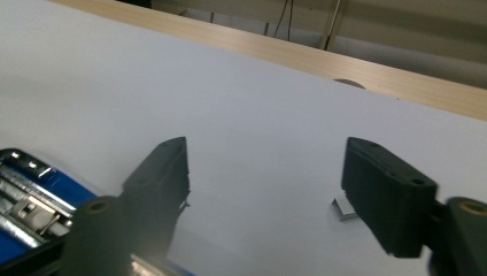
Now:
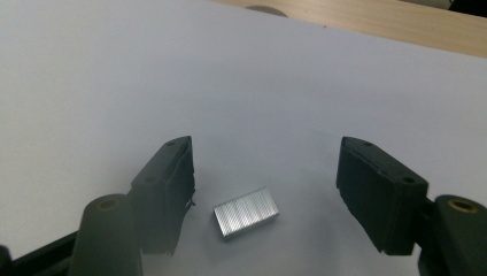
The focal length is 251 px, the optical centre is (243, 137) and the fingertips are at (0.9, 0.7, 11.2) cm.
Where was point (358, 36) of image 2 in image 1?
[424, 108]
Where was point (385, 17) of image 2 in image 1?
[445, 95]
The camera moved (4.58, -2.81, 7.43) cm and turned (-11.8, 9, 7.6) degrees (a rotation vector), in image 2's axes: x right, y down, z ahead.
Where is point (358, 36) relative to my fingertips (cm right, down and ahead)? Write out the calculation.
Same point in image 1: (424, 108)
Lens distortion: small, but the shift is too small to rely on once the turn is undone
Depth by eye ≈ 17.5 cm
Right of the camera ≈ 8.2 cm
Down from the camera ≈ -7.1 cm
From the fingertips = (right, down, depth) - fingertips = (8.2, -7.1, 17.5) - (0.9, 0.7, 11.2) = (7.3, -7.8, 6.3) cm
Between the fingers? no
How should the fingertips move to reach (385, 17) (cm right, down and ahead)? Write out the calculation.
Same point in image 1: (445, 95)
Lens distortion: small
Corrected for the turn = (445, 95) rotated by (11.8, -9, -7.6) degrees = (387, 23)
Parallax in y = 23 - 17 = 6 px, too small to triangulate
Depth by eye ≈ 22.3 cm
Right of the camera ≈ 12.8 cm
Down from the camera ≈ -10.8 cm
From the fingertips = (right, down, depth) - fingertips = (12.8, -10.8, 22.3) - (0.9, 0.7, 11.2) = (11.9, -11.5, 11.1) cm
Between the fingers? no
